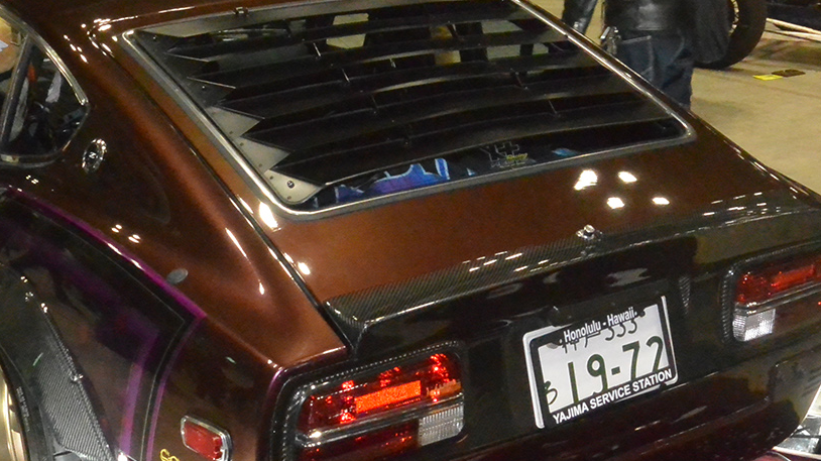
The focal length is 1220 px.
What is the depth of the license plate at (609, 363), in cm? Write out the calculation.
Edges: (528, 380), (671, 343)
Real span ≈ 26.1 cm
Span in the image = √((671 - 528)² + (380 - 343)²) = 148 px
Distance from the camera = focal length · real span / span in the image = 1220 · 26.1 / 148 = 215.1 cm
